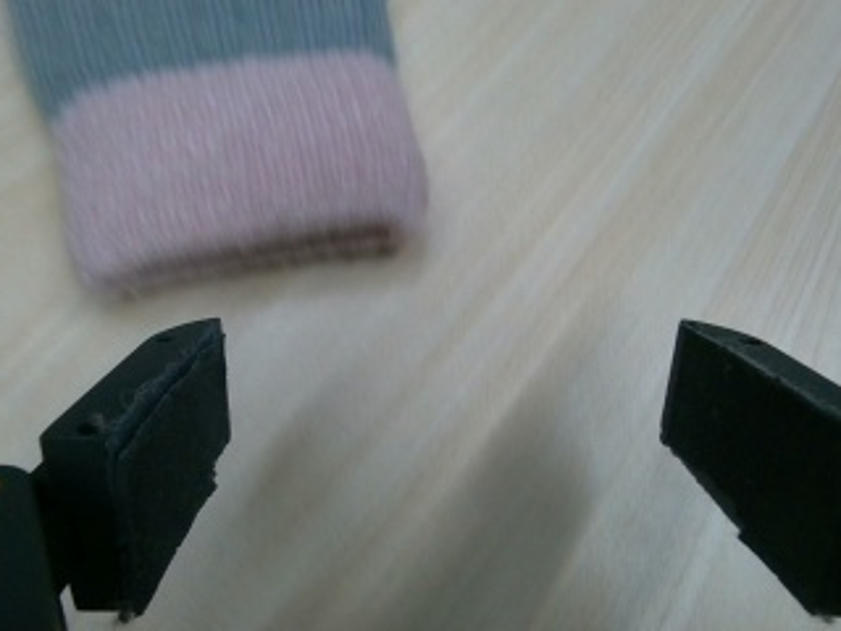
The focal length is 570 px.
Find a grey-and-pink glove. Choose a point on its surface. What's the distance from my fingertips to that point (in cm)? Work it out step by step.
Where the fingertips would meet: pixel (445, 353), depth ≈ 11.4 cm
Grey-and-pink glove: pixel (235, 145), depth ≈ 12.8 cm
Ahead = object depth - fingertip depth = 12.8 - 11.4 = 1.4 cm
Right of the fingertips ≈ -4.6 cm
Down from the fingertips ≈ -4.6 cm
Total distance = sqrt(ahead^2 + right^2 + down^2) = sqrt(1.4^2 + (-4.6)^2 + (-4.6)^2) = 6.7 cm
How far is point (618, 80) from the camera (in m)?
0.16
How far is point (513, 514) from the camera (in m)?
0.12
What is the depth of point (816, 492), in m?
0.07
